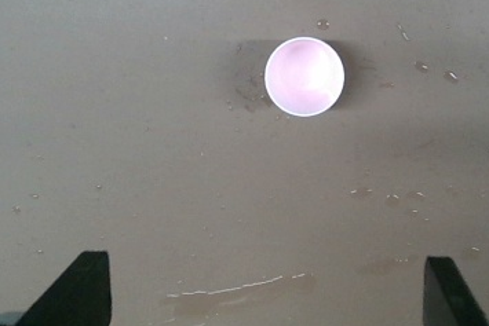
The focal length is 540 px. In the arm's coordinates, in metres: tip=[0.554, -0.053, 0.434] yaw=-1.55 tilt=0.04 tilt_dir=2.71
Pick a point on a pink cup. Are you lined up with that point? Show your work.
Pink cup: pixel (305, 70)
Spot straight below the gripper: (299, 97)
Error right in the picture ≈ 0.007 m
Error up in the picture ≈ 0.026 m
Picture right, in the arm's axes = (cos(yaw), sin(yaw)) = (cos(-1.55), sin(-1.55)) = (0.021, -1.000)
Picture up, in the arm's axes = (-sin(yaw), cos(yaw)) = (1.000, 0.021)
Move = error right · picture right + error up · picture up = 0.007 · (0.021, -1.000) + 0.026 · (1.000, 0.021) = (0.026, -0.006) m
Goal = tip + move = (0.554, -0.053) + (0.026, -0.006) = (0.580, -0.059) m
Distance to move = √(0.026² + (-0.006)²) = 0.027 m
Lined up (within 0.02 m)? 0.027 ≥ 0.02, so no
